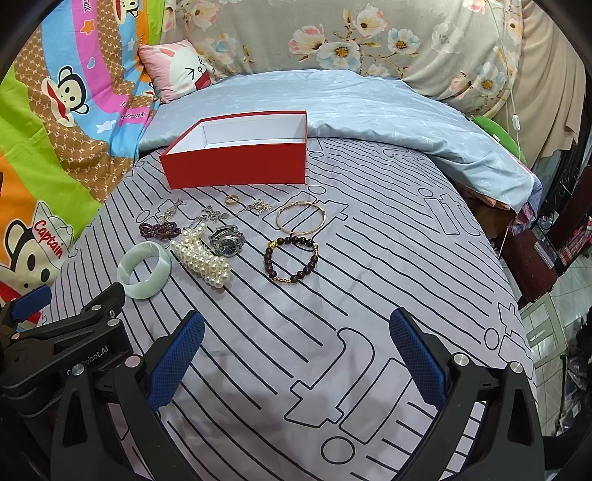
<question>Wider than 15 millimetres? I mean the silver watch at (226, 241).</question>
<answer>Yes</answer>
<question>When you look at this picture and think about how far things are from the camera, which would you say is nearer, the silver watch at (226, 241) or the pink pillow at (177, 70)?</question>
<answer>silver watch</answer>
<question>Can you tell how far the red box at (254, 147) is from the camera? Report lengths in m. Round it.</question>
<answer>0.29</answer>
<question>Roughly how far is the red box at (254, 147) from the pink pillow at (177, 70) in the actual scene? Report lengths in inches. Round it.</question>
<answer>35</answer>
